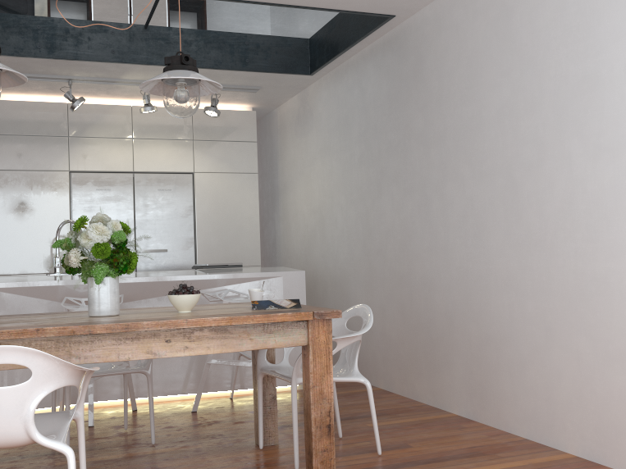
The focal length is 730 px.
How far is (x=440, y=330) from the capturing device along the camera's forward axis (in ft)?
14.6

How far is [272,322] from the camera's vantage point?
2953mm

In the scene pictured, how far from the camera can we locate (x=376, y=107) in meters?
5.25

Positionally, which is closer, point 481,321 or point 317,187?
point 481,321

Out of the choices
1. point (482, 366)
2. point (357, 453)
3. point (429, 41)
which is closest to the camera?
point (357, 453)

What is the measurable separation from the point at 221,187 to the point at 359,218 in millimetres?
1972

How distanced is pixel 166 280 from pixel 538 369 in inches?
99.1

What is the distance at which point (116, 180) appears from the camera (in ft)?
22.0

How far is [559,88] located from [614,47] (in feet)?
1.19

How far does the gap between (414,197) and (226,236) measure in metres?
2.76

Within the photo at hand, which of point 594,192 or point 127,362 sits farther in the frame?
point 127,362

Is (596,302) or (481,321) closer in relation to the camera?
(596,302)

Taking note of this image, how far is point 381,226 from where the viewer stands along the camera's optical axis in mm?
5207

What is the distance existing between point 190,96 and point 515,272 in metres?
1.85

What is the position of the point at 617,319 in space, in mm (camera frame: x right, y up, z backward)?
(1295, -361, -3085)

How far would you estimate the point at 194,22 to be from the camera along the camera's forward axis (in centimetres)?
563

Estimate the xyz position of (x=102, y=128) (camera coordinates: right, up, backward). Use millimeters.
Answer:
(-1922, 972, -6682)

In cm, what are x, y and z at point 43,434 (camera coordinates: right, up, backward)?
(-92, -68, -248)

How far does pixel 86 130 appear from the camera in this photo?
21.7 ft

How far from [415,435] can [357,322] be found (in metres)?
1.86

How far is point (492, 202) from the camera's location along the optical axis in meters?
3.92

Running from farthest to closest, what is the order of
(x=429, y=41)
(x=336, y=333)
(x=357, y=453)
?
(x=429, y=41)
(x=336, y=333)
(x=357, y=453)

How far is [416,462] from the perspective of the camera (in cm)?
331
